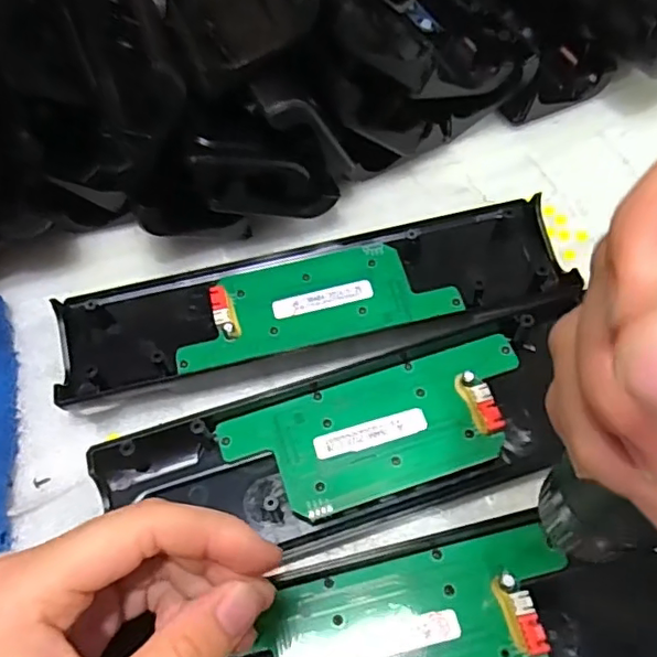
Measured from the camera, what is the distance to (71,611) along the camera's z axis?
0.552ft

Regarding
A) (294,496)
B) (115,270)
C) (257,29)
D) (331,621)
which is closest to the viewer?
(331,621)

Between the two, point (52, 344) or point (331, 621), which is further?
point (52, 344)

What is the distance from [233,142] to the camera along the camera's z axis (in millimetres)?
303

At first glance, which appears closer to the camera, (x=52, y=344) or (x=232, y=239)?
(x=52, y=344)

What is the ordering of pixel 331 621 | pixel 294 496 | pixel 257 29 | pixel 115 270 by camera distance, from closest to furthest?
pixel 331 621 < pixel 294 496 < pixel 257 29 < pixel 115 270

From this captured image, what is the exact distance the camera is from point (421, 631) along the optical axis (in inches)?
8.90

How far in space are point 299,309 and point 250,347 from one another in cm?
3.1

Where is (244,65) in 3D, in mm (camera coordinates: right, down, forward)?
(-37, -115, 276)

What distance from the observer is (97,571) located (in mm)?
172

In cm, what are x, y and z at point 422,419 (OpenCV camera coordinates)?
(4.1, 4.0, 27.0)

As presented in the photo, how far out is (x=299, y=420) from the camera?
0.274 meters

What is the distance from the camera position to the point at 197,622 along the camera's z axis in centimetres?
18.0

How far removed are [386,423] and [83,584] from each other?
0.141 metres

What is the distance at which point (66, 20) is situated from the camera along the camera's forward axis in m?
0.334

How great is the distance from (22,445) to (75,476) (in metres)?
0.030

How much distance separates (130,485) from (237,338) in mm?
82

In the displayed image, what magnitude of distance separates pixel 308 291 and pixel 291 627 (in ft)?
0.501

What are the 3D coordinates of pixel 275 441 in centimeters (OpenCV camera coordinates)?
(-2.3, 5.0, 27.1)

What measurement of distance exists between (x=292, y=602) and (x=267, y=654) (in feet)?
0.066

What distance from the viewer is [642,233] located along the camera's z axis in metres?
0.107

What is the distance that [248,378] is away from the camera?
0.960 ft

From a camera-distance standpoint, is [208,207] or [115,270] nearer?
[208,207]
